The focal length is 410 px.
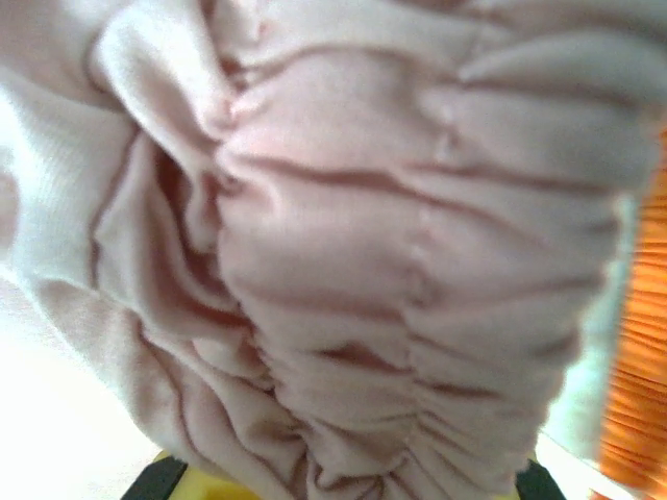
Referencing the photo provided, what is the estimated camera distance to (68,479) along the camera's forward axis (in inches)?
6.72

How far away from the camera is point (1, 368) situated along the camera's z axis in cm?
15.8

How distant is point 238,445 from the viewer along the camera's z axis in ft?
0.223

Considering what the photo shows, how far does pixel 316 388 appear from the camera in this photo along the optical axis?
0.263 ft

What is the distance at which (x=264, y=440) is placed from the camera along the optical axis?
71 mm

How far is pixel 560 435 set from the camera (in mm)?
147

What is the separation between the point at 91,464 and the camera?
0.168 m

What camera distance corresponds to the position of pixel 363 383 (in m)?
0.079

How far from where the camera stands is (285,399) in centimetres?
8.2

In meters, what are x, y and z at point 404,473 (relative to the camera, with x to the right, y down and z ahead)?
(0.010, 0.031, 0.058)
